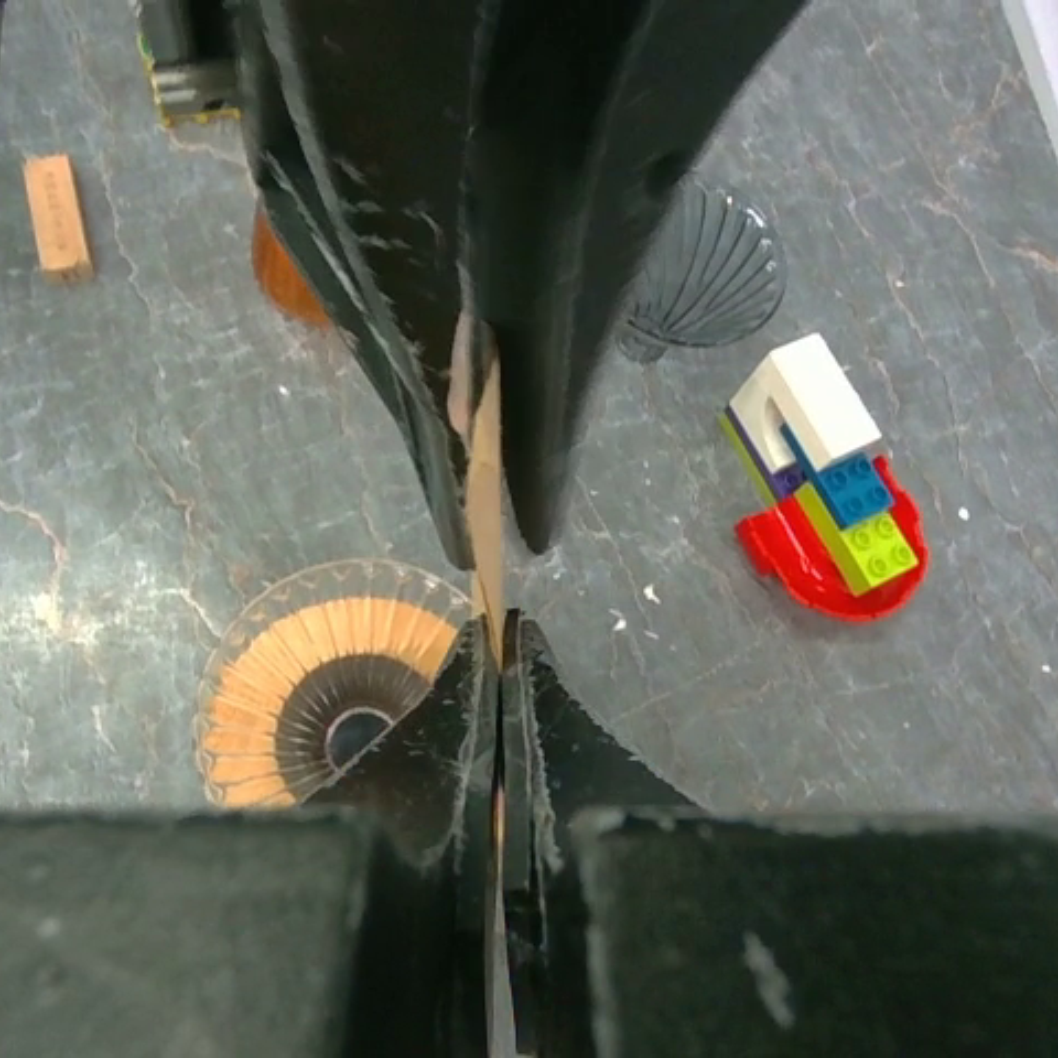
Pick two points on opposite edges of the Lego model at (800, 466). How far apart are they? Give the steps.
Actual size ≈ 14.4 cm
Edges: (755, 371), (872, 618)
Size in pixels = √((872 - 755)² + (618 - 371)²) = 273 px
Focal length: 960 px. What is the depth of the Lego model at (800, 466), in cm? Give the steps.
Depth = focal length × actual size / size in pixels = 960 × 14.4 / 273 = 50.6 cm
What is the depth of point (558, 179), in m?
0.111
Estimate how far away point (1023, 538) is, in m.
0.565
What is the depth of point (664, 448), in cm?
54.6
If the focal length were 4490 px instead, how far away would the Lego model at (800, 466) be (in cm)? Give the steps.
Depth = focal length × actual size / size in pixels = 4490 × 14.4 / 273 = 236.8 cm
